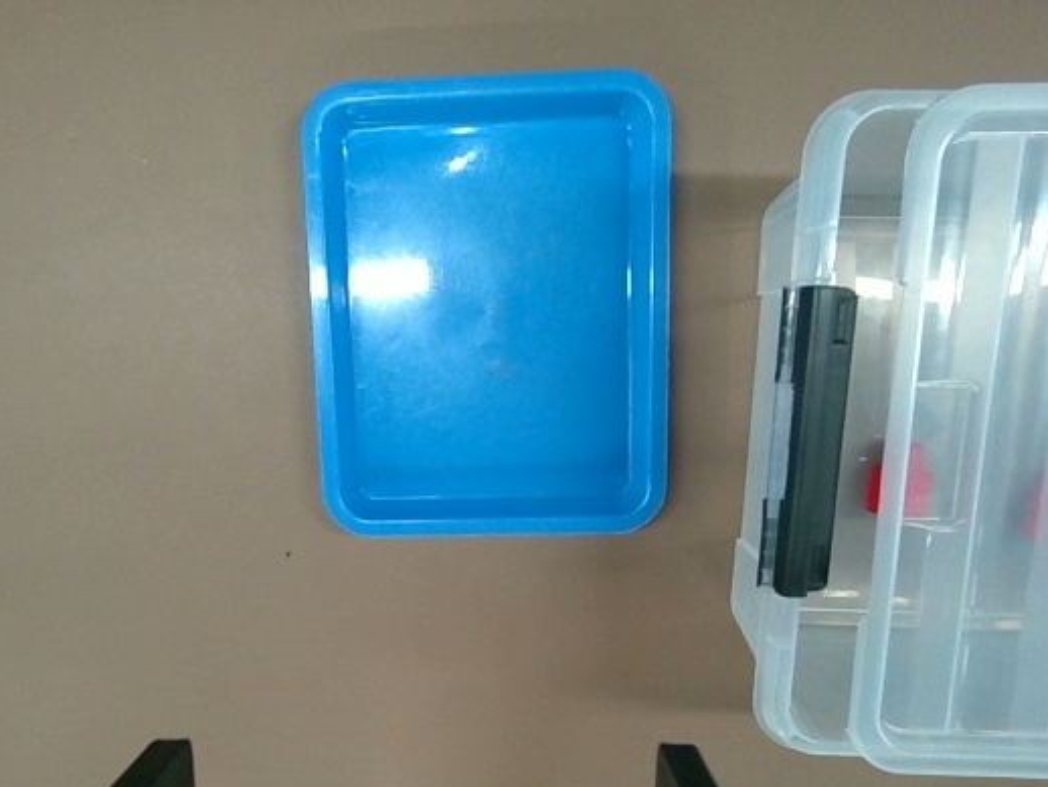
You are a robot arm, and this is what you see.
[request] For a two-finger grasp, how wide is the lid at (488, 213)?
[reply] Approximately 26.2cm.
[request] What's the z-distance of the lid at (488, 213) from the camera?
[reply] Approximately 59.1cm.
